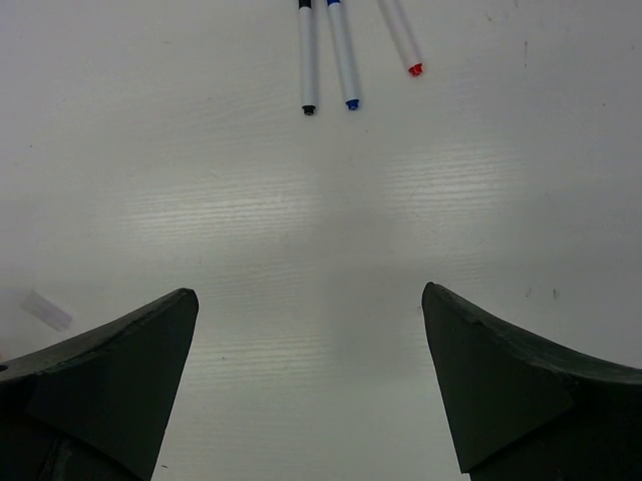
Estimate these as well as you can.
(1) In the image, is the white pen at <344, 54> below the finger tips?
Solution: No.
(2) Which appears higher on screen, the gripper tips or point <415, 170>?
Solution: Point <415, 170>.
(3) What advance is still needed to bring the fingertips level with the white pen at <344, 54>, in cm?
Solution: 19.3 centimeters.
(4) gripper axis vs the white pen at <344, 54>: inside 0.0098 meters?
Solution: No.
